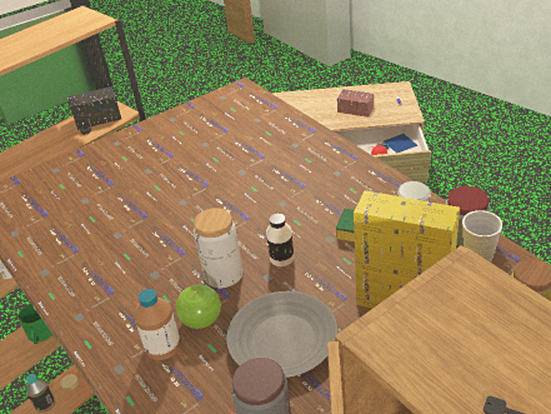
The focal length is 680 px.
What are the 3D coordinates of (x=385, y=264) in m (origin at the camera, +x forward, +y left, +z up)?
(1.186, -0.193, -0.101)

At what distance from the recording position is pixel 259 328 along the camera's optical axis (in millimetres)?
1261

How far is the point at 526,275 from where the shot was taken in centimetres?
113.2

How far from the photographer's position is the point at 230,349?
1.21 meters

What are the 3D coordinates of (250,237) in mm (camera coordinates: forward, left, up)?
(1462, 51, -64)

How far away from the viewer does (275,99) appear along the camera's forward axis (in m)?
1.89

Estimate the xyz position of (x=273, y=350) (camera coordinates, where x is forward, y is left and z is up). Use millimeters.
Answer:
(1218, 3, -254)

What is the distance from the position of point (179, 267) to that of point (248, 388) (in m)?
0.44

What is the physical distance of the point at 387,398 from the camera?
1.02m

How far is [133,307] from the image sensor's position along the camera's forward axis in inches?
52.82

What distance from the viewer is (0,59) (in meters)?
1.70

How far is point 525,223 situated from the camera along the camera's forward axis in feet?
9.04

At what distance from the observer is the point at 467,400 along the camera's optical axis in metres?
0.77
